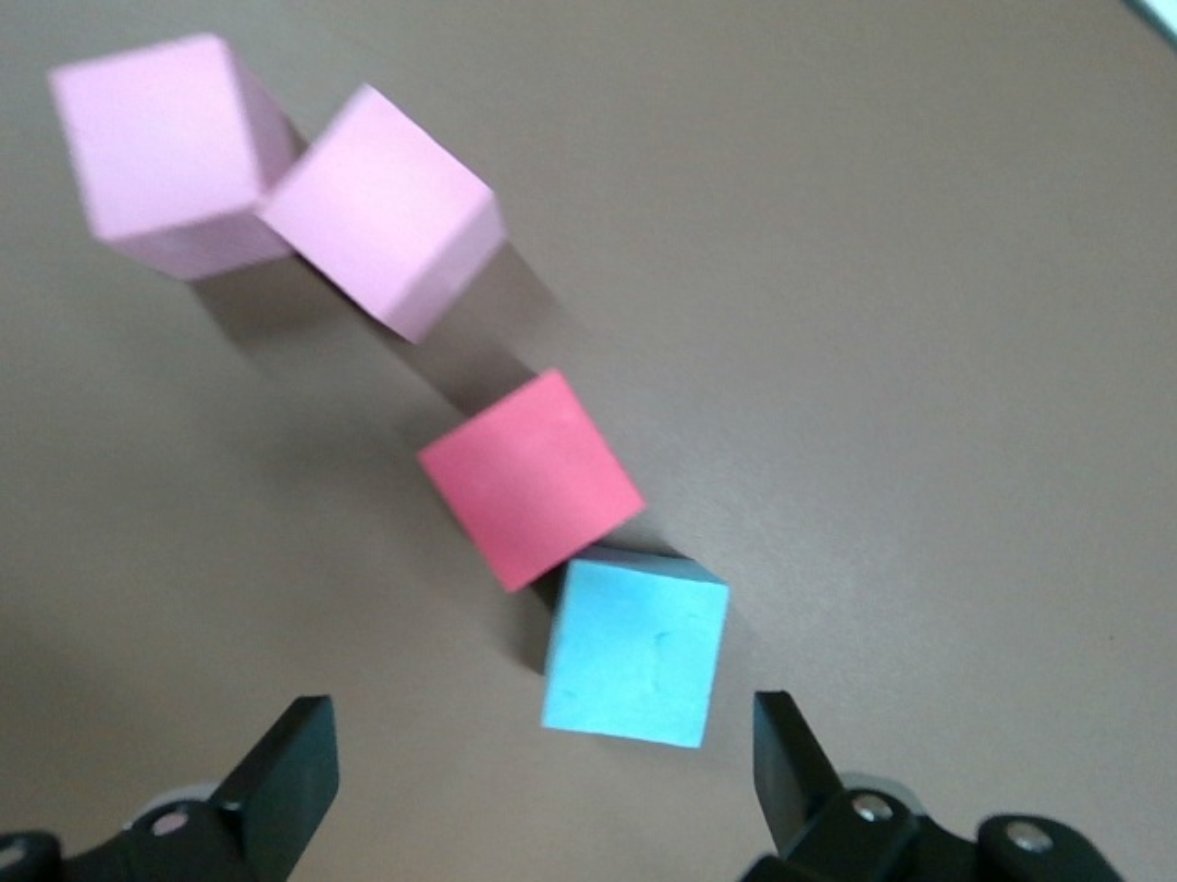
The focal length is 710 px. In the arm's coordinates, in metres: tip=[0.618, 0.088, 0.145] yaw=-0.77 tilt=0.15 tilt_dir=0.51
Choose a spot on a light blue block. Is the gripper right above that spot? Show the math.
Light blue block: at (639, 653)
Where the gripper would land: (551, 588)
Gap right in the image ~ 0.032 m
Gap up in the image ~ -0.014 m
Image right, in the arm's axes = (cos(yaw), sin(yaw)) = (cos(-0.77), sin(-0.77)) = (0.718, -0.696)
Image up, in the arm's axes = (-sin(yaw), cos(yaw)) = (0.696, 0.718)
Move = gap right * image right + gap up * image up = 0.032 * (0.718, -0.696) + (-0.014) * (0.696, 0.718) = (0.013, -0.032) m
New position = tip + move = (0.618, 0.088) + (0.013, -0.032) = (0.631, 0.056) m
Distance to move = sqrt(0.013**2 + (-0.032)**2) = 0.035 m
Lined up (within 0.02 m)? 0.035 >= 0.02, so no
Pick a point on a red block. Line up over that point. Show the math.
Red block: at (530, 476)
Where the gripper would land: (551, 588)
Gap right in the image ~ -0.007 m
Gap up in the image ~ 0.050 m
Image right, in the arm's axes = (cos(yaw), sin(yaw)) = (cos(-0.77), sin(-0.77)) = (0.718, -0.696)
Image up, in the arm's axes = (-sin(yaw), cos(yaw)) = (0.696, 0.718)
Move = gap right * image right + gap up * image up = -0.007 * (0.718, -0.696) + 0.050 * (0.696, 0.718) = (0.030, 0.041) m
New position = tip + move = (0.618, 0.088) + (0.030, 0.041) = (0.648, 0.129) m
Distance to move = sqrt(0.030**2 + 0.041**2) = 0.051 m
Lined up already (within 0.02 m)? 0.051 >= 0.02, so no
